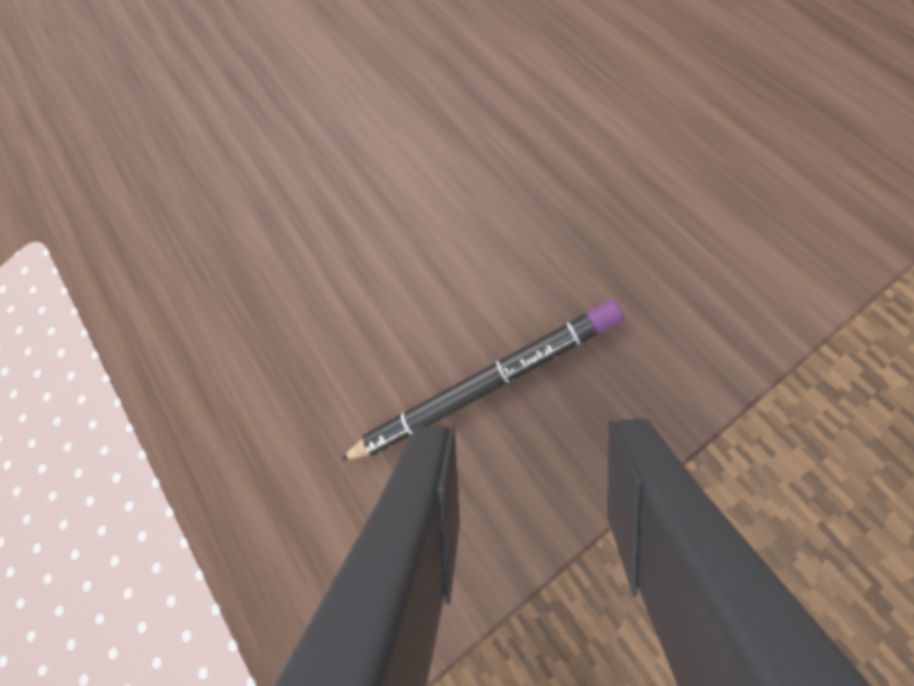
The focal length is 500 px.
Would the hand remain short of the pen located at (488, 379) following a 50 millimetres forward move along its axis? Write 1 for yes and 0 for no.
1
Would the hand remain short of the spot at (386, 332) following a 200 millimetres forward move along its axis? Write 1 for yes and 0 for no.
0
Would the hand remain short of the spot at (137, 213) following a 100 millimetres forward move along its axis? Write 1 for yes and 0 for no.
1
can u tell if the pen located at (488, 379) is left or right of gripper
Left.
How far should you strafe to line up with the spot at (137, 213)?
Left: 8.4 inches.
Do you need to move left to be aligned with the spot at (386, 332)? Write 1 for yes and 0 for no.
1
